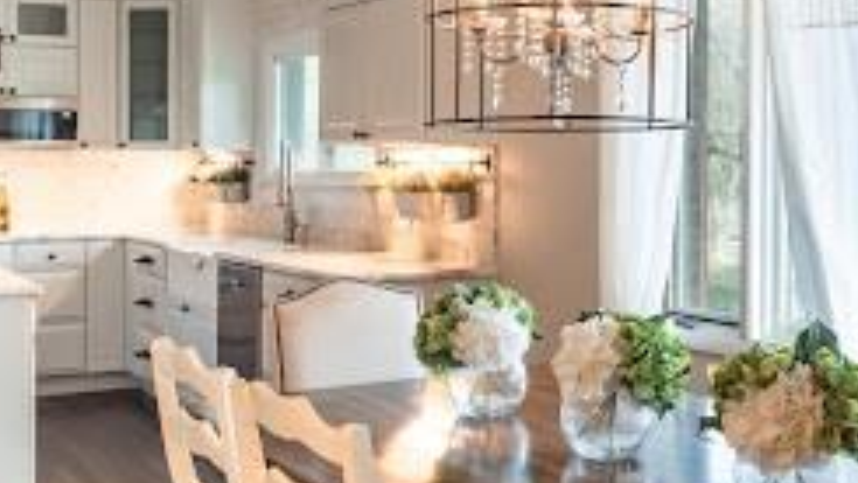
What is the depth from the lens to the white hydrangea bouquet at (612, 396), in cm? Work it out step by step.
Edge pixels: (621, 313), (621, 462)
True span parallel to the image plane ~ 27.5 cm
Span in pixels = 462 - 313 = 149 px
Focal length ~ 1280 px
Distance from the camera = focal length * true span / span in pixels = 1280 * 27.5 / 149 = 236.2 cm
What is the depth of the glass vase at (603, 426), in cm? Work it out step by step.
Edge pixels: (558, 415), (658, 415)
True span parallel to the image plane ~ 18.6 cm
Span in pixels = 658 - 558 = 100 px
Distance from the camera = focal length * true span / span in pixels = 1280 * 18.6 / 100 = 238.1 cm
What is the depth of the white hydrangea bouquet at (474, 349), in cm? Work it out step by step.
Edge pixels: (474, 280), (474, 420)
True span parallel to the image plane ~ 29.9 cm
Span in pixels = 420 - 280 = 140 px
Distance from the camera = focal length * true span / span in pixels = 1280 * 29.9 / 140 = 273.4 cm
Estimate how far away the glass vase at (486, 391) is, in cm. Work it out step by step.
Edge pixels: (446, 392), (528, 385)
True span parallel to the image plane ~ 17.7 cm
Span in pixels = sqrt((528 - 446)**2 + (392 - 385)**2) = 82 px
Distance from the camera = focal length * true span / span in pixels = 1280 * 17.7 / 82 = 276.3 cm
